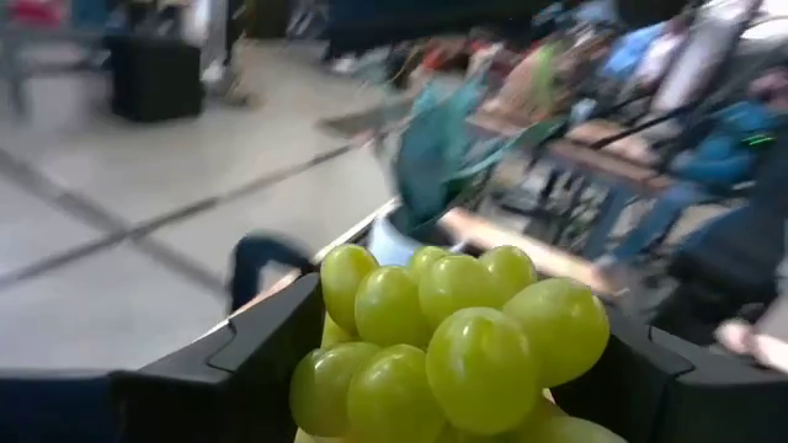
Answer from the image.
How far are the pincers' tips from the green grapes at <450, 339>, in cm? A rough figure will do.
4
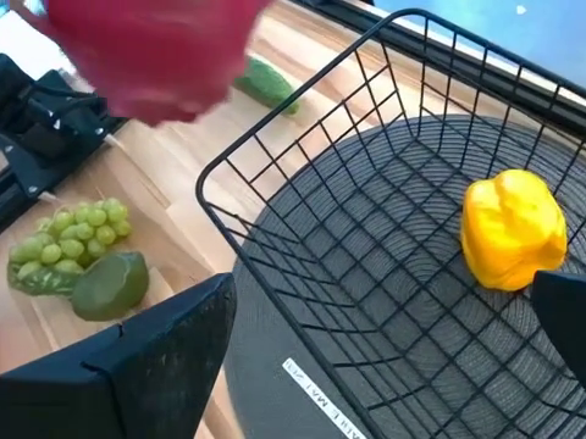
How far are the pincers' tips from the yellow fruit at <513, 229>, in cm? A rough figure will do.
19
